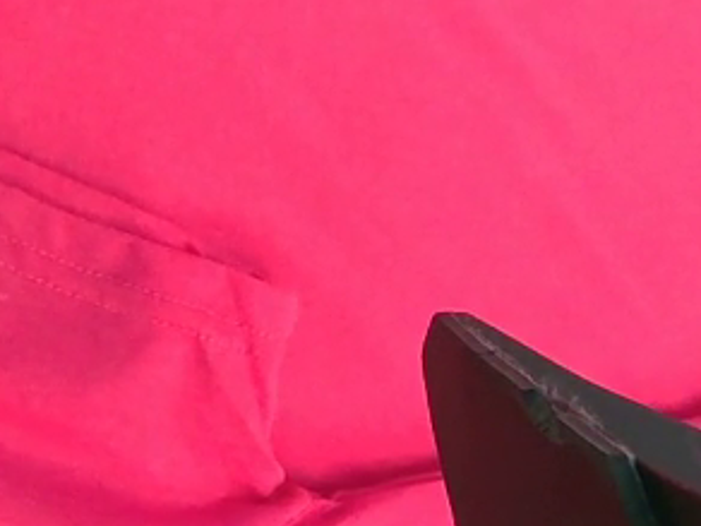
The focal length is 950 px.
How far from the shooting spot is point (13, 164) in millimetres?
235

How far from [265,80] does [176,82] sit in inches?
1.14

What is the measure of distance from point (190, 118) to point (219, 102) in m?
0.011

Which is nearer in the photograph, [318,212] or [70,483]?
[70,483]

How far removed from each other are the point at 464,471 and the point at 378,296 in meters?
0.164

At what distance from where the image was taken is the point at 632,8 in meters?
0.365

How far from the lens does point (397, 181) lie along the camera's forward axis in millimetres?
306

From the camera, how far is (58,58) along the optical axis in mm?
243

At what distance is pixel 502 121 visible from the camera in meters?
0.330

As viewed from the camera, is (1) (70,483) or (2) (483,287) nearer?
(1) (70,483)

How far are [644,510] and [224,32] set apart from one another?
0.212m

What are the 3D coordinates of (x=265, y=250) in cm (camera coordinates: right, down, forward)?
(-2.6, -0.4, 27.9)

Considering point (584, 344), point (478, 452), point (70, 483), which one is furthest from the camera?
point (584, 344)

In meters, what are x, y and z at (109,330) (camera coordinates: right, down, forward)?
(-0.065, 0.018, 0.248)

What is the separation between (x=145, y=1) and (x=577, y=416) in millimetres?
194

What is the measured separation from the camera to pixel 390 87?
0.304 meters

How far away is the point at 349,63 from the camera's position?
0.295 meters

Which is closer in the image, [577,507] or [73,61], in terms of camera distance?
[577,507]

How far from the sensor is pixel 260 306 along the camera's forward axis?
10.80 inches

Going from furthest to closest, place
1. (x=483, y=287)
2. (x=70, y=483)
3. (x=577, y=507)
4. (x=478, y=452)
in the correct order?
(x=483, y=287) → (x=70, y=483) → (x=478, y=452) → (x=577, y=507)

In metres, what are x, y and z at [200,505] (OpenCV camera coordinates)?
(-0.042, 0.067, 0.262)

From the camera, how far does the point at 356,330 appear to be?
0.297m

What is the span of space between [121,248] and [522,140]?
15.1 centimetres
